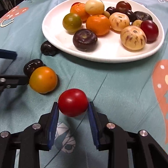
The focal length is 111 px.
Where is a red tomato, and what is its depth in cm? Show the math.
Pixel: (73, 102)
Edges: (65, 90), (79, 115)
Size in pixels = sqrt((79 - 65)^2 + (115 - 90)^2) = 29 px
True size ≈ 3.0 cm
Depth = focal length * true size / size in pixels = 111 * 3.0 / 29 = 11.5 cm
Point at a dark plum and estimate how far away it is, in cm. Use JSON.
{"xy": [33, 66], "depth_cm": 16.4}
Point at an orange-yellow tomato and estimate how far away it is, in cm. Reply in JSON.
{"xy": [43, 79], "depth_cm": 14.3}
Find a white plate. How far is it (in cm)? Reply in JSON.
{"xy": [111, 53], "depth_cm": 17.1}
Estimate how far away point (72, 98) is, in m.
0.11
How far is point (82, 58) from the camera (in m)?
0.18
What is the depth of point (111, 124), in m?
0.07
